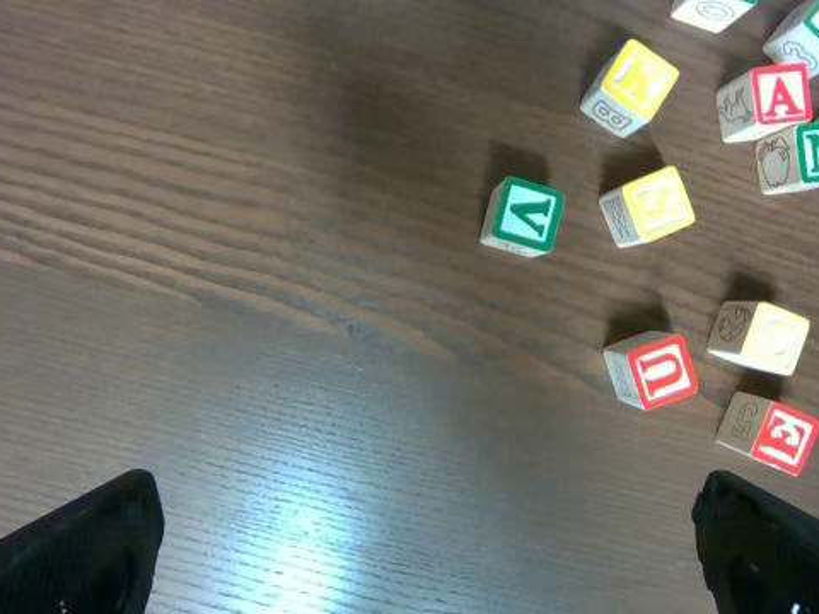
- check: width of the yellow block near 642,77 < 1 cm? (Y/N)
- N
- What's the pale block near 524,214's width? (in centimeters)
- The real width of the pale block near 524,214 is roughly 3.4 cm.
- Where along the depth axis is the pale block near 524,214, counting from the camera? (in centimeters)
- The depth of the pale block near 524,214 is 26.3 cm.
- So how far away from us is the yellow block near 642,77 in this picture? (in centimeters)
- The range from the camera to the yellow block near 642,77 is 26.6 cm.
